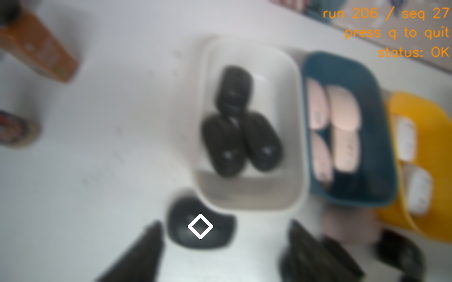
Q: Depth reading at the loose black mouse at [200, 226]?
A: 0.210 m
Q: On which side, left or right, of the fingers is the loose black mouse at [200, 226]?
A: left
